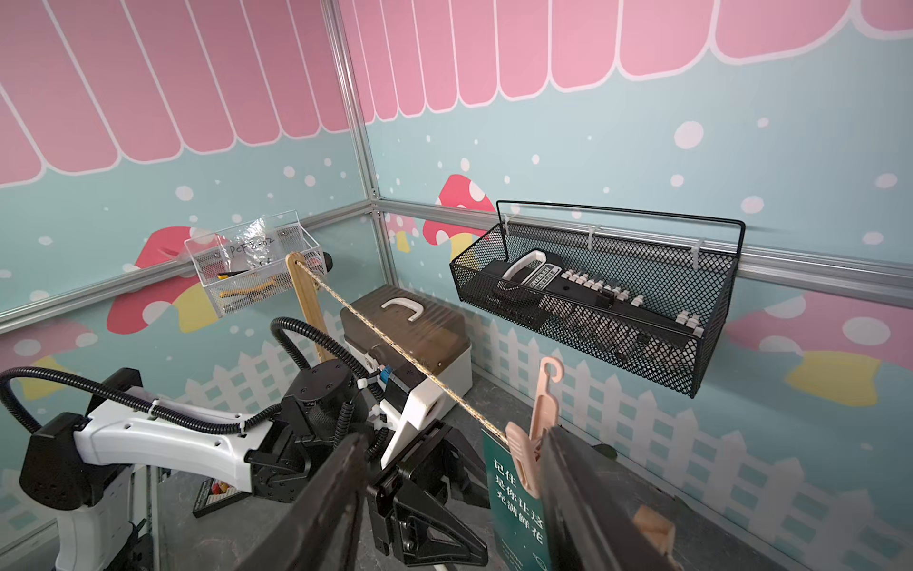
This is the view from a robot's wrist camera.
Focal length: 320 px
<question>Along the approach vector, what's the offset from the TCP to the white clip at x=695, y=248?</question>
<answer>31.7 centimetres</answer>
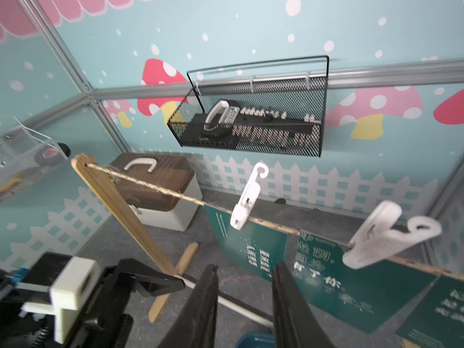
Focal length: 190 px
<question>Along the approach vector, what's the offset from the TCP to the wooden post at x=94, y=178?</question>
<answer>21.6 centimetres</answer>
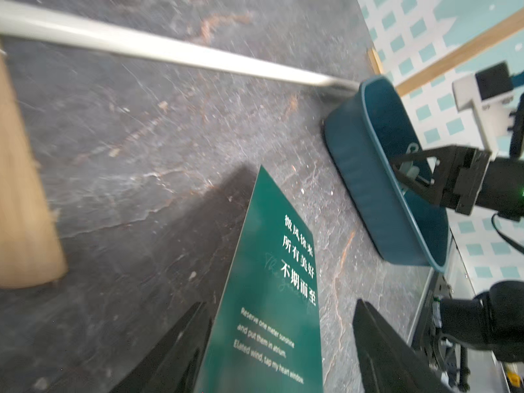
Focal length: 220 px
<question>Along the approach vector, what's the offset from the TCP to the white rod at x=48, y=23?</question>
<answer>7.8 centimetres</answer>
